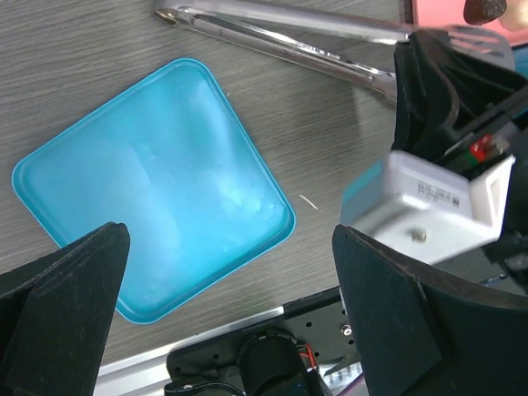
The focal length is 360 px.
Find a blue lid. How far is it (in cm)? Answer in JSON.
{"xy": [165, 162], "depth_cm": 30.7}
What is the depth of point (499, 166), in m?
0.145
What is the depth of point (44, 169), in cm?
29.2
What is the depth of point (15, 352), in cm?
7.3
